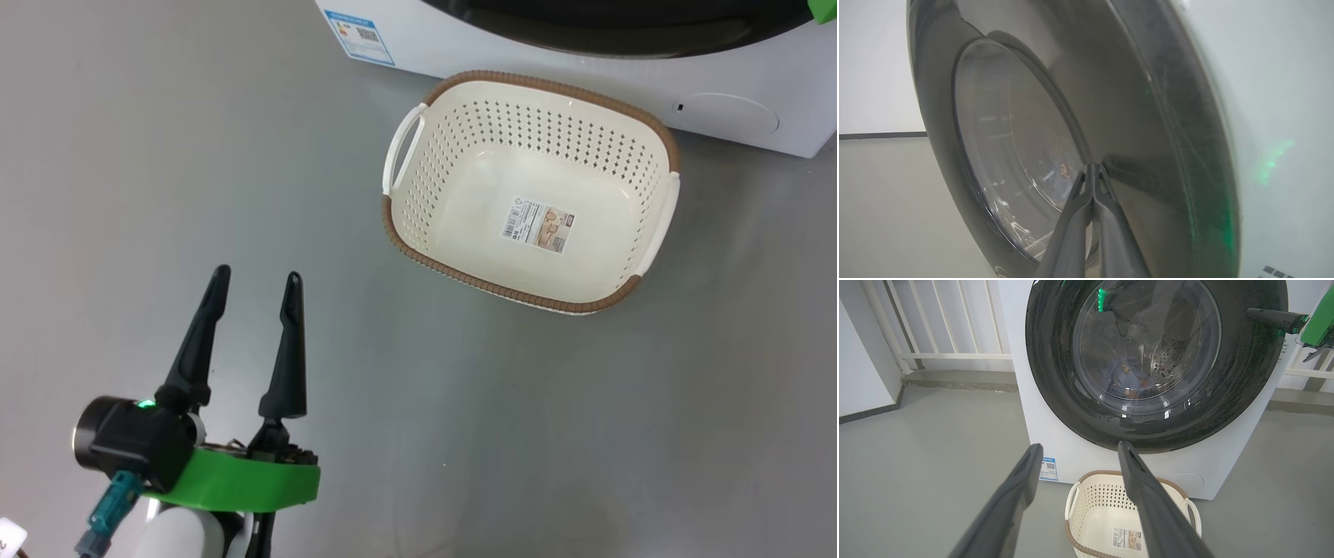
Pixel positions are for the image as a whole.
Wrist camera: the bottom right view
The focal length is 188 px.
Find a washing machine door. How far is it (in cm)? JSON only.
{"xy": [1055, 376], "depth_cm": 40.9}
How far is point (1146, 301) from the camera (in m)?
0.345
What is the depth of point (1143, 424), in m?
0.431
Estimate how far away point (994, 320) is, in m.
1.086
